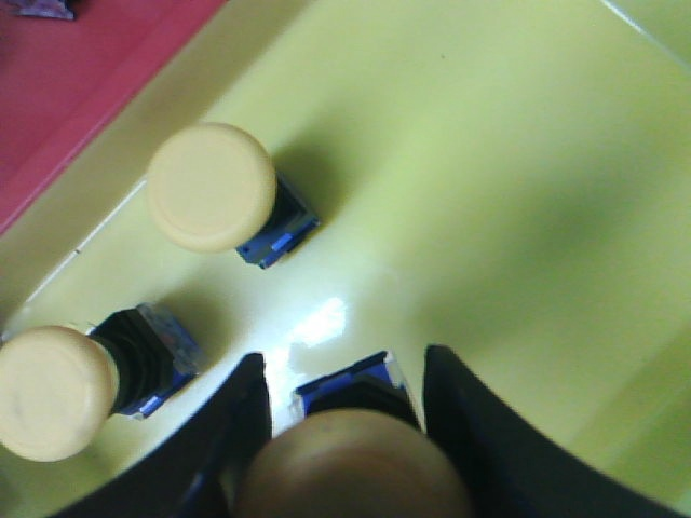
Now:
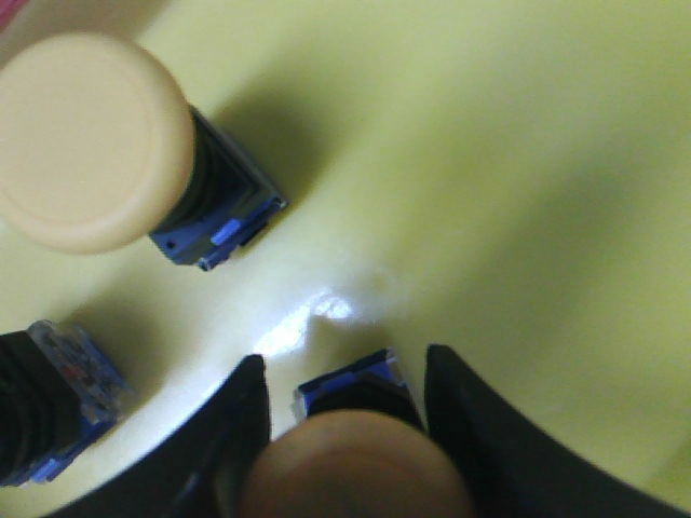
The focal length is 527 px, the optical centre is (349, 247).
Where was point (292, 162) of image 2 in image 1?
[325, 192]
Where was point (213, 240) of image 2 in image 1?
[272, 247]
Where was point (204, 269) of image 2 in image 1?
[262, 267]
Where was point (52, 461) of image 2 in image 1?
[155, 398]
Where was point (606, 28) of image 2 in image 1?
[560, 102]
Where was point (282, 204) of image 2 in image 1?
[318, 223]
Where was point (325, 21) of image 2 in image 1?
[354, 89]
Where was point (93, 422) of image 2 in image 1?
[181, 373]
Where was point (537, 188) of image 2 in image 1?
[505, 217]
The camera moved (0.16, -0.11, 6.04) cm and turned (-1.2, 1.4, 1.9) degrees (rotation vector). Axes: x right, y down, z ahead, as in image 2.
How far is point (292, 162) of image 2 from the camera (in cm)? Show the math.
In image 1: (325, 192)
Lens distortion: small
Without the rotation = (325, 192) rotated by (1.2, -1.4, -1.9) degrees = (310, 182)
Parallax in y = 182 - 162 = 20 px
Pixels from centre = 182 - 247 = -65 px
Depth = (focal length × move down - pixels from centre × move ahead) / parallax = (527 × (-0.11) - (-65) × 6.04) / 20 = (-57.97 - (-392.6)) / 20 = 334.63 / 20 = 16.7 cm
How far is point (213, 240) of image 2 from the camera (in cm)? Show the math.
In image 1: (272, 247)
Lens distortion: small
Without the rotation = (272, 247) rotated by (1.2, -1.4, -1.9) degrees = (259, 239)
Parallax in x = 259 - 213 = 46 px
Pixels from centre = 259 - 349 = -90 px
Depth = (focal length × move right - pixels from centre × move ahead) / parallax = (527 × 0.16 - (-90) × 6.04) / 46 = (84.32 - (-543.6)) / 46 = 627.92 / 46 = 13.7 cm
